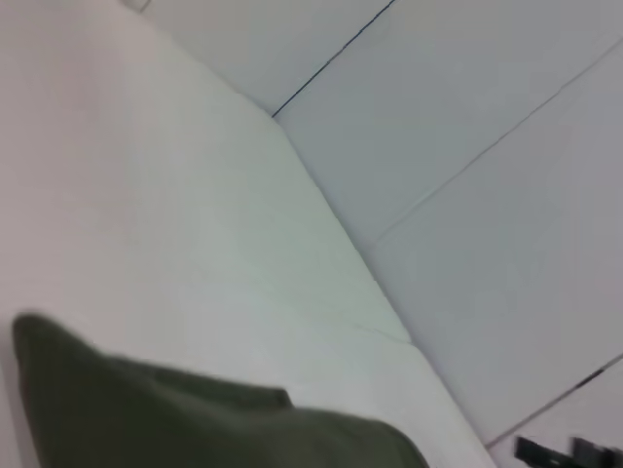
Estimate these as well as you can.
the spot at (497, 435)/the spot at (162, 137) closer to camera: The spot at (162, 137)
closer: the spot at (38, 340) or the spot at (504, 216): The spot at (38, 340)
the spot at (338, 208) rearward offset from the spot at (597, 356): 32.4cm
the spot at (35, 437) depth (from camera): 29.2cm
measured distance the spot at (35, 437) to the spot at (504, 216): 82.7cm
